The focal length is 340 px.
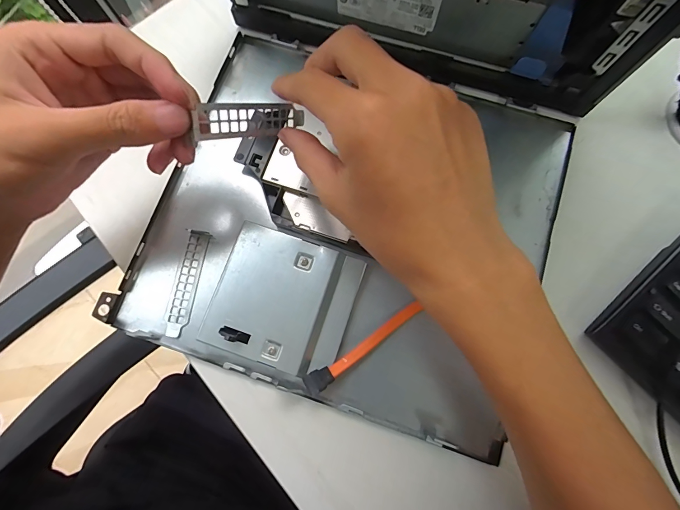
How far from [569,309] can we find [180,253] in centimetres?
29.7

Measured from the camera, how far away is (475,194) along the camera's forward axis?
161 millimetres

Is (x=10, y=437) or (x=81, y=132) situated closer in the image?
(x=81, y=132)

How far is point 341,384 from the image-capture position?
0.811 ft

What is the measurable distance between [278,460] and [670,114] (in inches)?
16.09

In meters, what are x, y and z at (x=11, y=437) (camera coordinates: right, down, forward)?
(-0.388, 0.216, 0.406)

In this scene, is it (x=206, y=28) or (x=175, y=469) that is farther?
(x=175, y=469)

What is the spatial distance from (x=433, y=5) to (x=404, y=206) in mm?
190

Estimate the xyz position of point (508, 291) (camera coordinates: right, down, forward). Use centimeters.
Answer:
(7.8, 1.7, 15.9)

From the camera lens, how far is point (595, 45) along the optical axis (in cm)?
22.9

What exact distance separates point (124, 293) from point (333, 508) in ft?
0.708

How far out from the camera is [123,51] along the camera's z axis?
16.8cm

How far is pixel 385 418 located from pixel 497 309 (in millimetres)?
130

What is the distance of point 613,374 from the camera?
0.244 meters

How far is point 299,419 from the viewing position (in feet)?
0.803

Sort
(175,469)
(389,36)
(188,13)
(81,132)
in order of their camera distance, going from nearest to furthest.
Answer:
(81,132), (389,36), (188,13), (175,469)

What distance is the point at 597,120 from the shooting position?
0.290m

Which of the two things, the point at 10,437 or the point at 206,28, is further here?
the point at 10,437

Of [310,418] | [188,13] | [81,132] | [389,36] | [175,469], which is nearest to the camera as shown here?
[81,132]

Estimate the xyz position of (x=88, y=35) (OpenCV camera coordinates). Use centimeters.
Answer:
(-12.2, -10.7, 16.6)

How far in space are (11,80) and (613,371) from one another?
1.302 feet

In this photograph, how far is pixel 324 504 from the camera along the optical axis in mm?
232

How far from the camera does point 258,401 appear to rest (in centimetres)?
24.6
